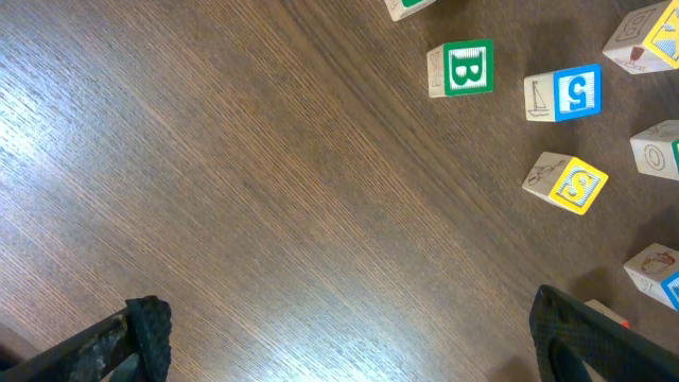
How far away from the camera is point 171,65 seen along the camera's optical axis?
0.220 metres

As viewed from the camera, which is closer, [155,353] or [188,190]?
[155,353]

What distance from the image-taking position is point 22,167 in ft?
0.752

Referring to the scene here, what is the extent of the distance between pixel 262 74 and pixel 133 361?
183 mm

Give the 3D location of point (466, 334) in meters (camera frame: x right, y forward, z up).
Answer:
(0.103, 0.279, -0.117)

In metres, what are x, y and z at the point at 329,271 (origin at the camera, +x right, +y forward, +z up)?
(-0.008, 0.259, -0.060)

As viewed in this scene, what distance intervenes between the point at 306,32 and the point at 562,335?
0.690 ft

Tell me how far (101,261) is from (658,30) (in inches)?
15.45

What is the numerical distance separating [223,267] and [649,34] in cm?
31.3

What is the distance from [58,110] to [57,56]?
3.4cm

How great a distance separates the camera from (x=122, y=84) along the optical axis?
0.726 feet

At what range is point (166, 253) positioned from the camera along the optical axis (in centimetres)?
24.9

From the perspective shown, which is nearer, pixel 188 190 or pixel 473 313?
pixel 188 190

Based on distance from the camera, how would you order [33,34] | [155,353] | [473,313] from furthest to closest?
[473,313] > [33,34] > [155,353]

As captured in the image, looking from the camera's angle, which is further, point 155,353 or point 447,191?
point 447,191

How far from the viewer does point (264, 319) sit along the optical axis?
26.5cm

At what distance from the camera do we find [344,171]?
24.3 centimetres

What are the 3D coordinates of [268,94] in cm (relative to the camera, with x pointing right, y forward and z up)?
(-4.7, 22.8, 6.4)

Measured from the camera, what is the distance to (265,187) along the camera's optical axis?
0.242 m

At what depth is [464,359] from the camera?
0.932 feet

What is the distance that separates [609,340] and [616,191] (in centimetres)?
25.4

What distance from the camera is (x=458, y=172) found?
248 millimetres

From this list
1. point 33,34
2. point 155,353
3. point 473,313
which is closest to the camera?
point 155,353
